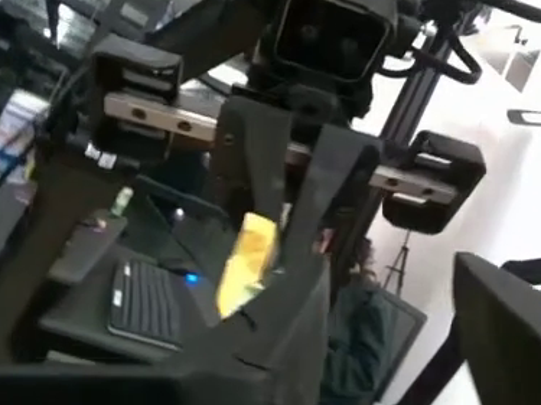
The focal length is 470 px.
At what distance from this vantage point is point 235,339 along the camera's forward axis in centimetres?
6.5

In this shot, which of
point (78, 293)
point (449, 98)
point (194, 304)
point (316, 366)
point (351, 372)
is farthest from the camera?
point (449, 98)

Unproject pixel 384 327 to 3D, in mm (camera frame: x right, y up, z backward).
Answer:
(373, -409, -1498)

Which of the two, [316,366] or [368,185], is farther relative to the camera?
[368,185]

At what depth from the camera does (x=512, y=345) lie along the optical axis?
6.7 cm

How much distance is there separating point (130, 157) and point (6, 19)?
0.90 meters

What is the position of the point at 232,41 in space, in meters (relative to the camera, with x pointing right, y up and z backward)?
(-0.028, 0.123, -0.359)

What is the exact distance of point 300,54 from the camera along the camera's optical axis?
208 millimetres

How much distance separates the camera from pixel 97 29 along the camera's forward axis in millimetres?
3094

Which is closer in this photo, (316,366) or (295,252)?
(316,366)

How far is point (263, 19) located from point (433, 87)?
1.237ft

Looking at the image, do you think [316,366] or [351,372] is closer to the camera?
[316,366]

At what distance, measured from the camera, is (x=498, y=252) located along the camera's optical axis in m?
2.93

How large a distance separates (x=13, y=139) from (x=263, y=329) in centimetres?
129.6

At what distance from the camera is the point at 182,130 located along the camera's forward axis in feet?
0.71

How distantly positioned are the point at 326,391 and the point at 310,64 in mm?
1403

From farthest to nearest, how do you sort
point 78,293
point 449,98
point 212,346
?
point 449,98 → point 78,293 → point 212,346

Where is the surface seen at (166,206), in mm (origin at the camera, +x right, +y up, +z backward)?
(-739, -28, -3558)

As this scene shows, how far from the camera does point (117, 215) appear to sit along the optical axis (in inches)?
53.96

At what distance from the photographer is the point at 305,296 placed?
8.1 cm

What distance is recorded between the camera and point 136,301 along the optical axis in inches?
40.33

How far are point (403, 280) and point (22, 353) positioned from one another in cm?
300.2

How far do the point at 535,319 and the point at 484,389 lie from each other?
0.02 m
